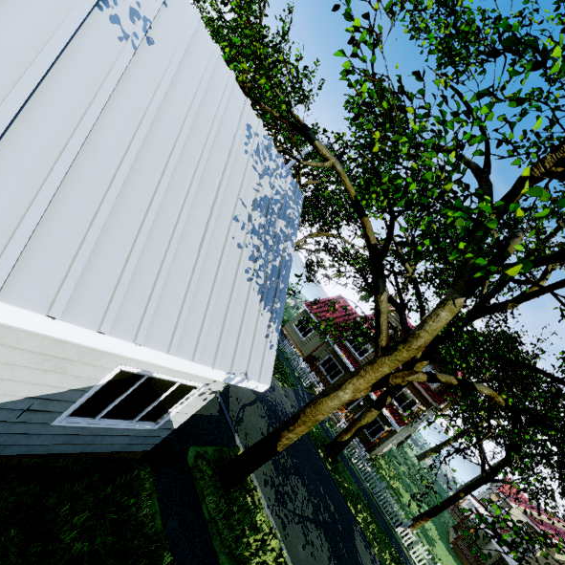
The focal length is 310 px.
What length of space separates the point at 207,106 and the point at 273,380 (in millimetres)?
15739

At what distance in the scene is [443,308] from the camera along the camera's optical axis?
719cm

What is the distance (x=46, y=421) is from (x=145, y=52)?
5121mm

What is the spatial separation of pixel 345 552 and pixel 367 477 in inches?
347

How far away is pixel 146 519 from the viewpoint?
5.82 m

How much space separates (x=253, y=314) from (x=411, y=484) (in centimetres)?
3200

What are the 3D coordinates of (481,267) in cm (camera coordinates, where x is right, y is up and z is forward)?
(470, 37, 721)

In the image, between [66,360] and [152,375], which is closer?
[66,360]

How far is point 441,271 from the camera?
62.5 feet

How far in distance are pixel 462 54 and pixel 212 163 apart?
7.11m

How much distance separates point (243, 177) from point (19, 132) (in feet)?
11.1

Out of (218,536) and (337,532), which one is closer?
(218,536)

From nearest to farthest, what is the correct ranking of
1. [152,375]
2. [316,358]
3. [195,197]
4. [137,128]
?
[137,128]
[195,197]
[152,375]
[316,358]

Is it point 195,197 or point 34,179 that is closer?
point 34,179

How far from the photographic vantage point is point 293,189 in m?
7.49

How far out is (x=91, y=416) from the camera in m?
4.88

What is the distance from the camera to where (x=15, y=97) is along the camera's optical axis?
257 cm

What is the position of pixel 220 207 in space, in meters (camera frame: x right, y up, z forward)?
(-1.01, 1.22, 4.99)

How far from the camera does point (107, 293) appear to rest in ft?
10.7

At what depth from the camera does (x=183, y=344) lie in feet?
13.7

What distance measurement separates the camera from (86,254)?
120 inches

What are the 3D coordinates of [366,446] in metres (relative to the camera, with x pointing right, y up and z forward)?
(6.04, -11.79, 21.93)

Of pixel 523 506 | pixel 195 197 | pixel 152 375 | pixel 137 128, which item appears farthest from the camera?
pixel 523 506
